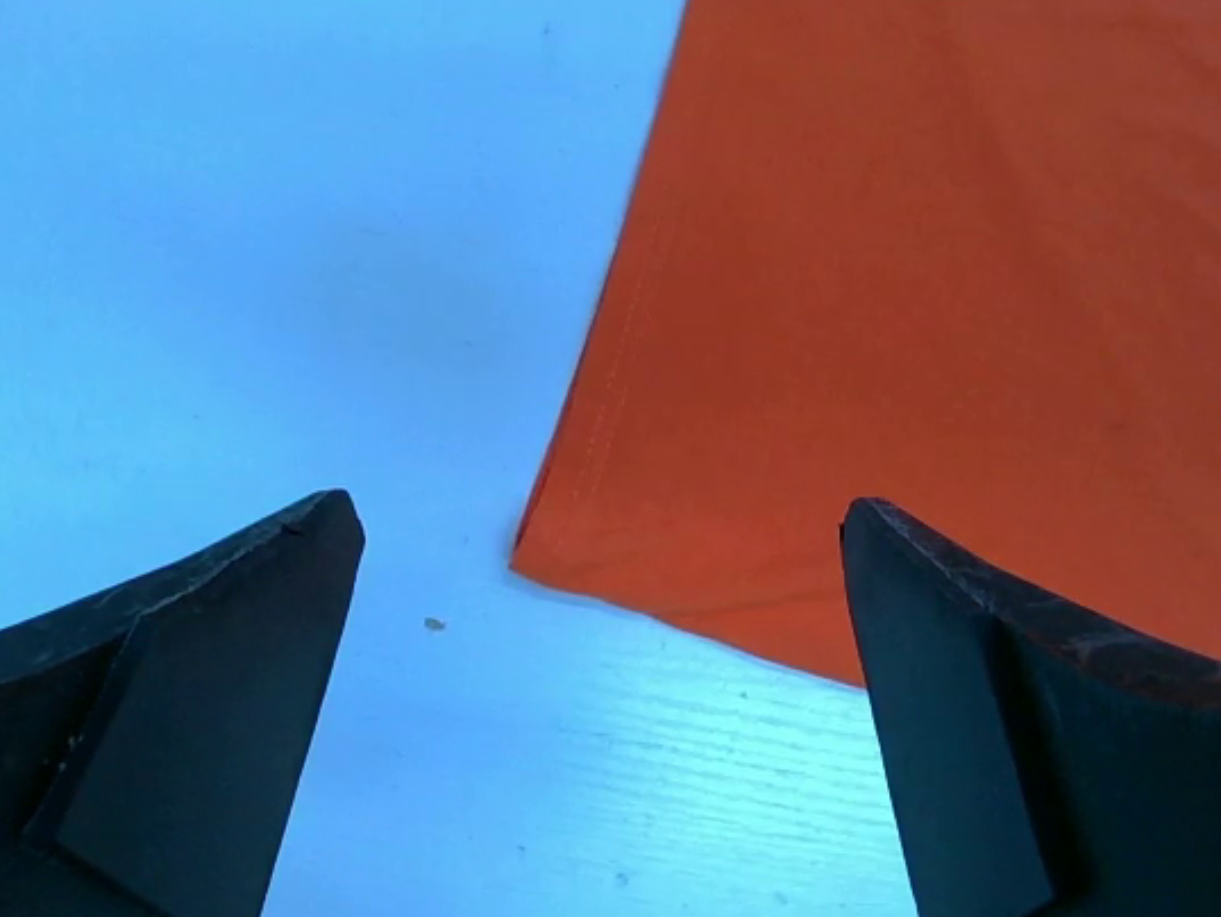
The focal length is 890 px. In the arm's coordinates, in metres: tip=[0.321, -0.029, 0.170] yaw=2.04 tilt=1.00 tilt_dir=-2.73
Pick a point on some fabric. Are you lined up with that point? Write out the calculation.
Fabric: at (995, 246)
Spot straight below the gripper: (578, 517)
Offset right in the picture ~ 0.146 m
Offset up in the picture ~ 0.095 m
Picture right, in the arm's axes = (cos(yaw), sin(yaw)) = (cos(2.04), sin(2.04)) = (-0.452, 0.892)
Picture up, in the arm's axes = (-sin(yaw), cos(yaw)) = (-0.892, -0.452)
Move = offset right * picture right + offset up * picture up = 0.146 * (-0.452, 0.892) + 0.095 * (-0.892, -0.452) = (-0.151, 0.087) m
New position = tip + move = (0.321, -0.029) + (-0.151, 0.087) = (0.170, 0.058) m
Distance to move = sqrt((-0.151)**2 + 0.087**2) = 0.174 m
Lined up (within 0.02 m)? 0.174 >= 0.02, so no
